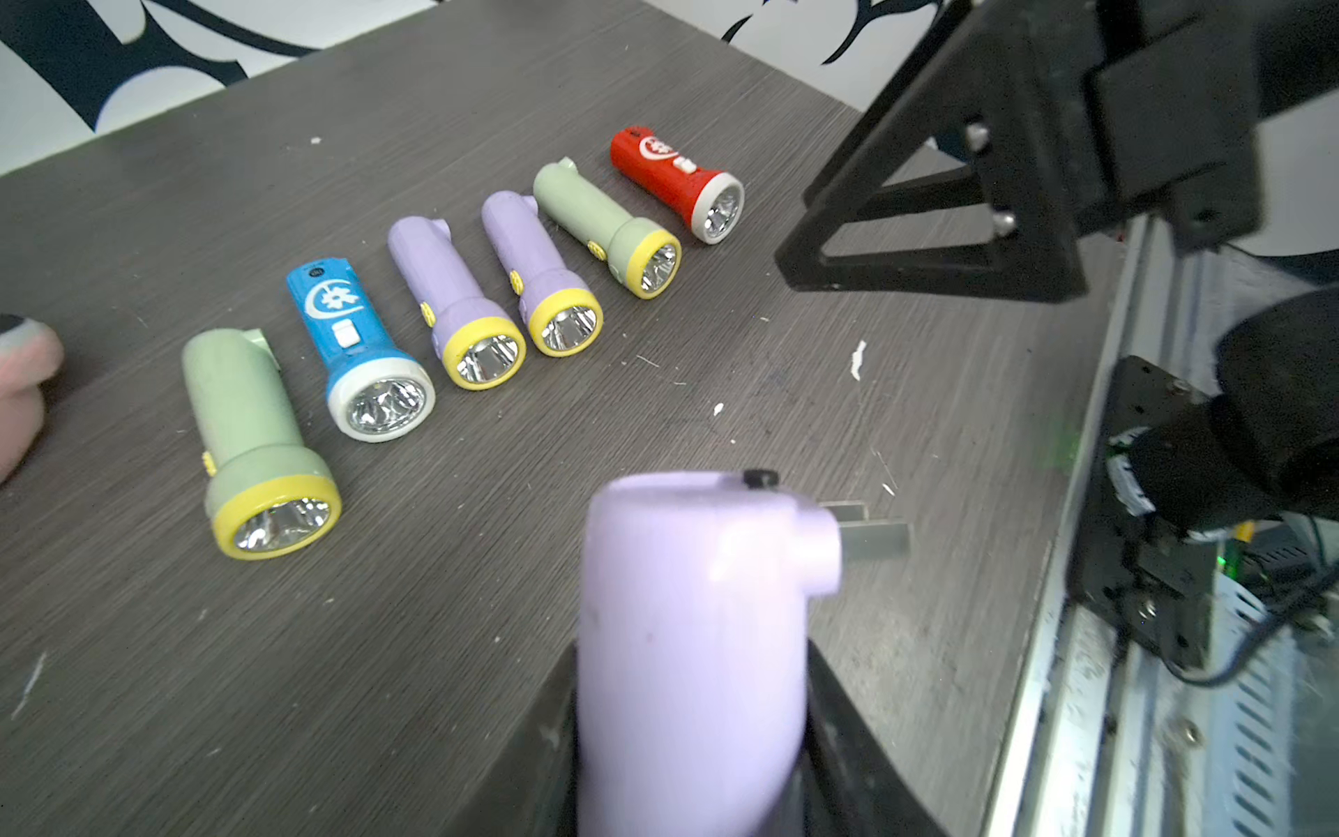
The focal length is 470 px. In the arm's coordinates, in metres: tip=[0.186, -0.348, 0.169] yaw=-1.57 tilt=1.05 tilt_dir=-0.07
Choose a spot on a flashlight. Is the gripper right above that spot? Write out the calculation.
Flashlight: at (694, 639)
Where the gripper would land: (683, 666)
Offset right in the image ~ -0.002 m
Offset up in the image ~ 0.000 m
Image right, in the arm's axes = (cos(yaw), sin(yaw)) = (cos(-1.57), sin(-1.57)) = (0.001, -1.000)
Image up, in the arm's axes = (-sin(yaw), cos(yaw)) = (1.000, 0.001)
Move = offset right * image right + offset up * image up = -0.002 * (0.001, -1.000) + 0.000 * (1.000, 0.001) = (0.000, 0.002) m
Goal = tip + move = (0.186, -0.348) + (0.000, 0.002) = (0.186, -0.346) m
Length of the move = sqrt(0.000**2 + 0.002**2) = 0.002 m
Lined up (within 0.02 m)? 0.002 < 0.02, so yes
